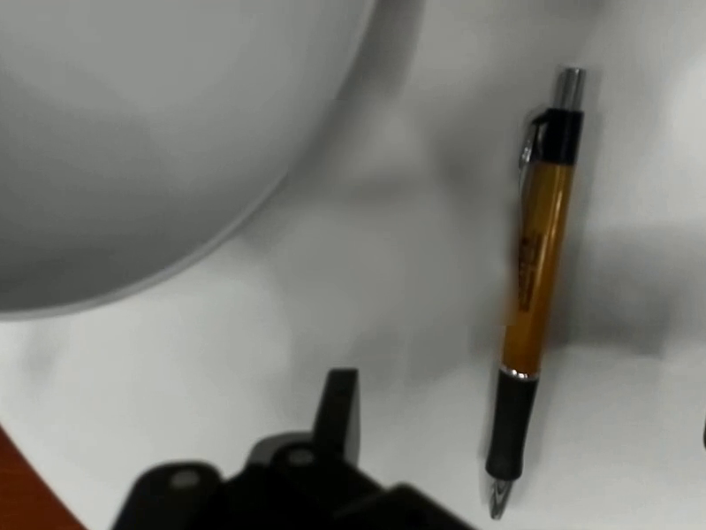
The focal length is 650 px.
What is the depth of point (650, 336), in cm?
20.2
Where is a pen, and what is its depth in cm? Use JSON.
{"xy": [542, 257], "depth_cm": 18.4}
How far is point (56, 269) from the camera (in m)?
0.146
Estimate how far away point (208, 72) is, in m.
0.169
